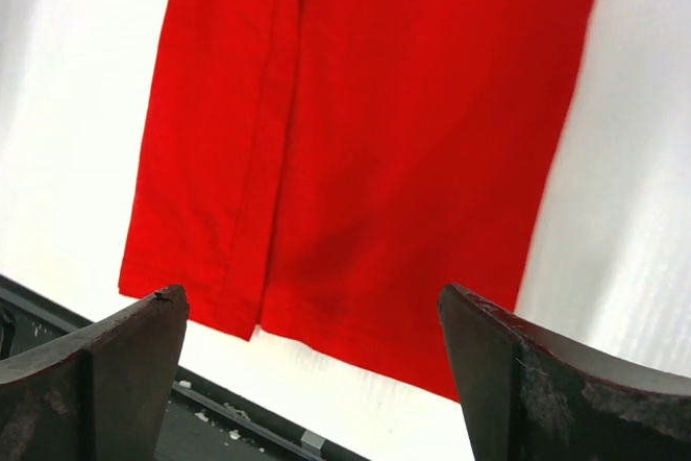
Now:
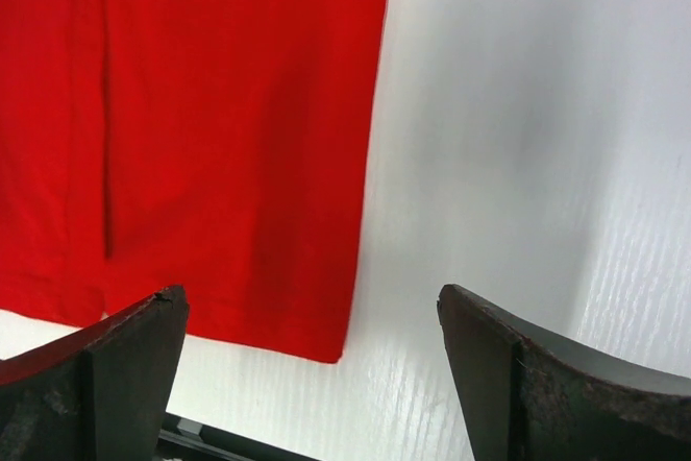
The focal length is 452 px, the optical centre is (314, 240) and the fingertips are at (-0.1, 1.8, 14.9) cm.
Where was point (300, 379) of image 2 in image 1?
[436, 414]
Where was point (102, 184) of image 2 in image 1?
[273, 211]
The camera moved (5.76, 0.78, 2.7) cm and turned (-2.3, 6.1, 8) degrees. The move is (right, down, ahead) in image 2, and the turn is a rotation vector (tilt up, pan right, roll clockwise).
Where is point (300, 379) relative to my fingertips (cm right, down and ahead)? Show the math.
Same point in image 1: (436, 414)
Lens distortion: small
With the camera's turn undone = (436, 414) rotated by (2.3, -6.1, -8) degrees = (405, 375)
Parallax in x = 405 - 300 = 105 px
Pixels from centre = 405 - 314 = 91 px
Depth = (focal length · move right - pixels from centre · move ahead) / parallax = (452 · 5.76 - 91 · 2.7) / 105 = (2603.52 - 245.7) / 105 = 2357.82 / 105 = 22.5 cm
Right of the camera = (x - centre x) · depth / focal length = (300 - 314) · 22.5 / 452 = -0.7 cm
Down from the camera = (y - centre y) · depth / focal length = (379 - 240) · 22.5 / 452 = 6.9 cm
From the fingertips = (right, down, depth) - fingertips = (-0.7, 6.9, 22.5) - (-0.1, 1.8, 14.9) = (-0.6, 5.1, 7.6) cm
Between the fingers? no
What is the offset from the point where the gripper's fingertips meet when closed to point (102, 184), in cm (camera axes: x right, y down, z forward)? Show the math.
Same point in image 1: (273, 211)
Lens distortion: small
With the camera's turn undone = (273, 211) rotated by (2.3, -6.1, -8) degrees = (219, 202)
Parallax in x = 219 - 102 = 117 px
Pixels from centre = 219 - 314 = -95 px
Depth = (focal length · move right - pixels from centre · move ahead) / parallax = (452 · 5.76 - (-95) · 2.7) / 117 = (2603.52 - (-256.5)) / 117 = 2860.02 / 117 = 24.4 cm
Right of the camera = (x - centre x) · depth / focal length = (102 - 314) · 24.4 / 452 = -11.4 cm
Down from the camera = (y - centre y) · depth / focal length = (184 - 240) · 24.4 / 452 = -3.0 cm
From the fingertips = (right, down, depth) - fingertips = (-11.4, -3.0, 24.4) - (-0.1, 1.8, 14.9) = (-11.3, -4.8, 9.5) cm
Between the fingers? no
